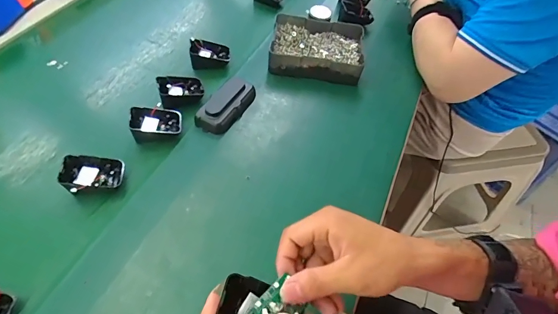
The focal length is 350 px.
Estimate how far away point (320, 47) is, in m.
0.601
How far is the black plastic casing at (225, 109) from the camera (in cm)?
53.2
